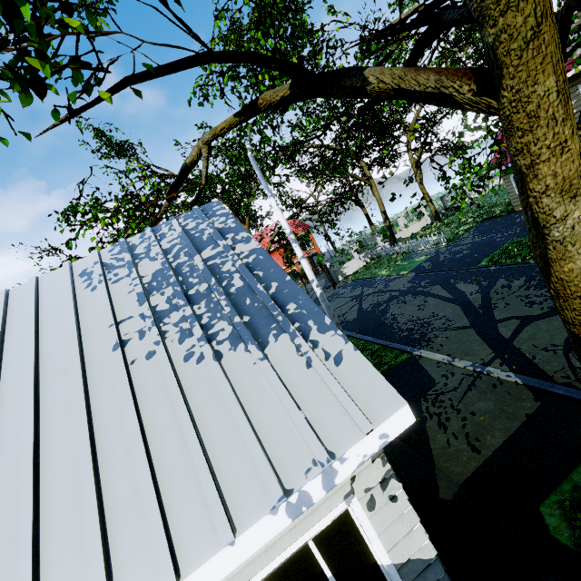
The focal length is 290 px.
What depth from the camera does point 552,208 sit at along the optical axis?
2.64m

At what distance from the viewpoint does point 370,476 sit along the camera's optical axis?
3180 mm

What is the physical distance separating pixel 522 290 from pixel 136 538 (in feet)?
42.2

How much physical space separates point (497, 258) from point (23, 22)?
17.5m

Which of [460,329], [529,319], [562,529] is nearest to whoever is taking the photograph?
[562,529]

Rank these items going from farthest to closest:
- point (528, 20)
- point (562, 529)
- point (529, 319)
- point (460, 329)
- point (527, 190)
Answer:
point (460, 329) > point (529, 319) > point (562, 529) > point (527, 190) > point (528, 20)

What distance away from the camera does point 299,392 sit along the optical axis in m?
2.97

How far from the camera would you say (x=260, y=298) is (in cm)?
387

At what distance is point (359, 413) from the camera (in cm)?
271

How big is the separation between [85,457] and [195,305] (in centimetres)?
194

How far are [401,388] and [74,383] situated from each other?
26.2 feet

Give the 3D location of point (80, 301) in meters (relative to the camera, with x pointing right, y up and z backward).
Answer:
(-3.11, -0.17, -4.30)

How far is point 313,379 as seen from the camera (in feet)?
9.98

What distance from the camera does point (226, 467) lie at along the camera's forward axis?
2.62 m

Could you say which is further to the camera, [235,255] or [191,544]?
[235,255]

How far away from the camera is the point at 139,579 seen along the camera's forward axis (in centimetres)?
220

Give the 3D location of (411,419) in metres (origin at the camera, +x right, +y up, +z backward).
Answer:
(1.16, -1.23, -2.77)

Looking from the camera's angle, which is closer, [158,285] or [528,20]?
[528,20]

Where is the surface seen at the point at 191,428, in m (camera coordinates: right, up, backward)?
(-0.97, -1.34, -2.84)

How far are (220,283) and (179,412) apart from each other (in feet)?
5.90

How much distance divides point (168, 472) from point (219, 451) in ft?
1.58

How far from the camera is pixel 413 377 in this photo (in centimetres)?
884
